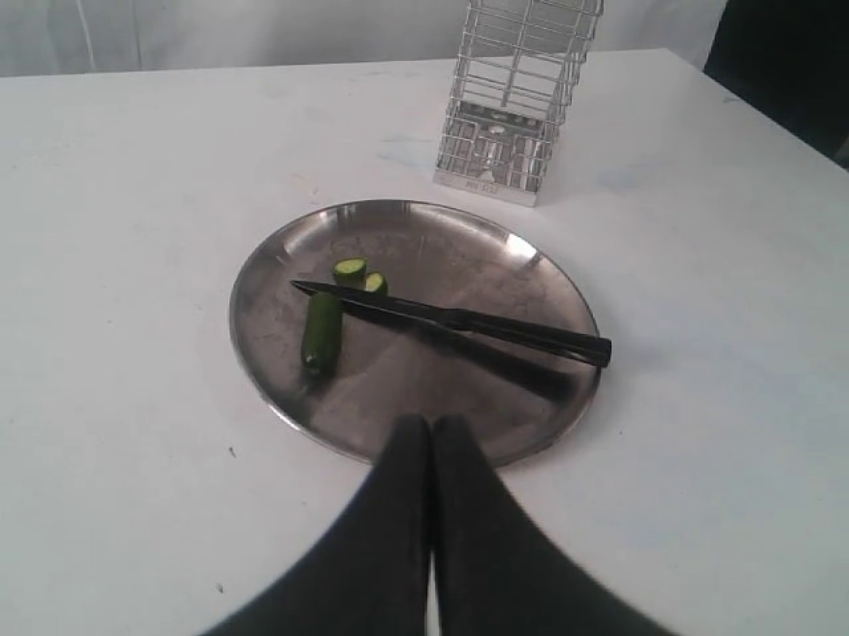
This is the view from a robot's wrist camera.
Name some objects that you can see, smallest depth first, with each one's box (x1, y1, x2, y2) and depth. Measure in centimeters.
- green cucumber: [301, 293, 342, 375]; 42.0 cm
- round metal tray: [229, 200, 601, 466]; 43.0 cm
- black knife: [291, 281, 612, 368]; 43.7 cm
- cucumber slice: [363, 272, 389, 295]; 48.1 cm
- cucumber slice: [333, 257, 367, 288]; 48.1 cm
- white wire rack: [435, 0, 604, 205]; 84.8 cm

